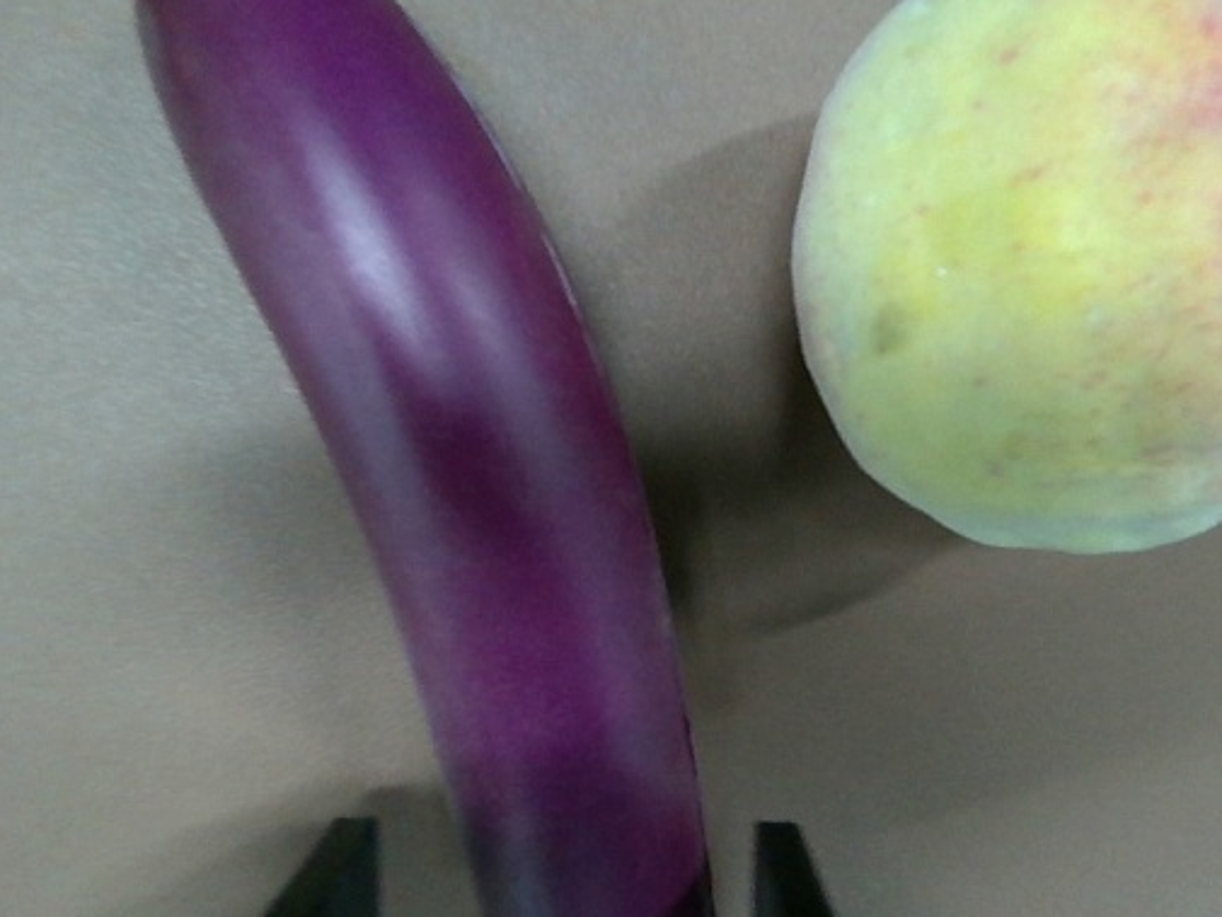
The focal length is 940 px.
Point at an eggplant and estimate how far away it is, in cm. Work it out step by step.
Pixel: (451, 475)
Edge pixels: (359, 521), (620, 423)
Apparent size = sqrt((620 - 359)^2 + (521 - 423)^2) = 279 px
Physical size ≈ 3.9 cm
Depth = focal length * physical size / apparent size = 940 * 3.9 / 279 = 13.1 cm
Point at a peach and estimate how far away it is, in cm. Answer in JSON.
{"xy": [1078, 235], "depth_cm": 9.8}
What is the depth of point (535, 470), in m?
0.13
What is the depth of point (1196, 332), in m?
0.10
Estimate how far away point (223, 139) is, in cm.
11.9
